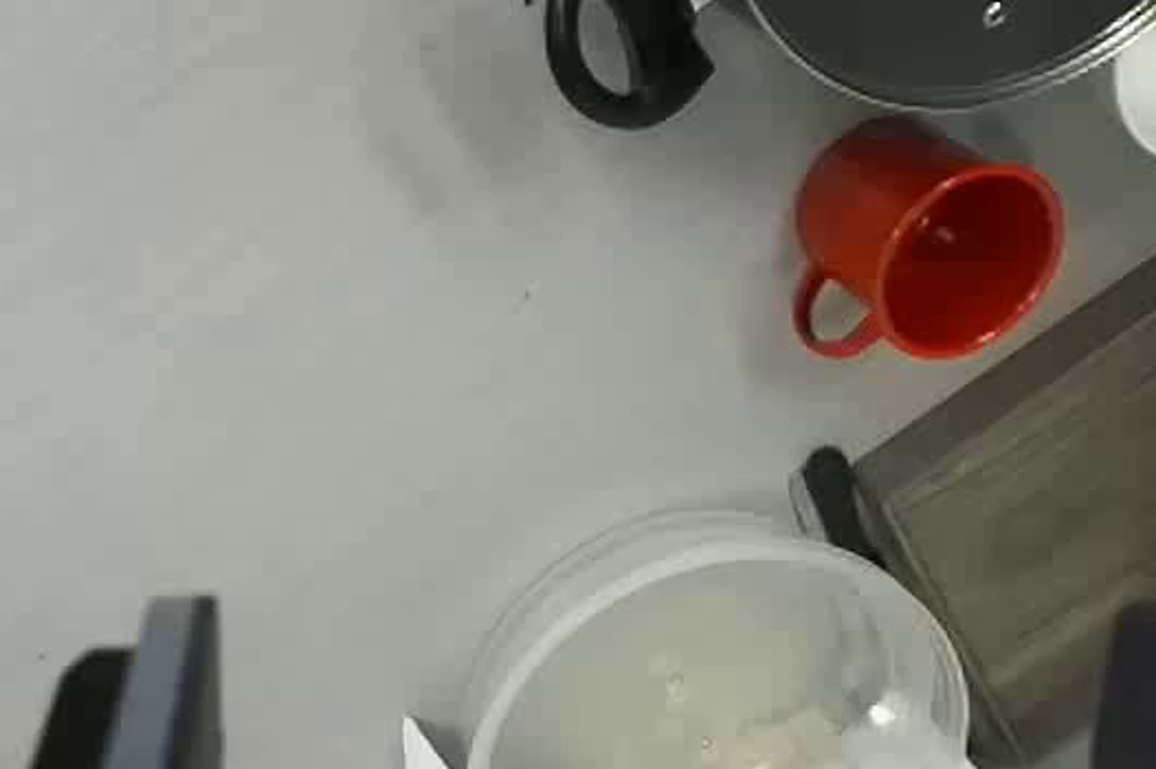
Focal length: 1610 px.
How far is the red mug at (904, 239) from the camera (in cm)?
70.1
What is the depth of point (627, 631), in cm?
82.5
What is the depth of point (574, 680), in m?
0.830
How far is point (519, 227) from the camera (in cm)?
71.9
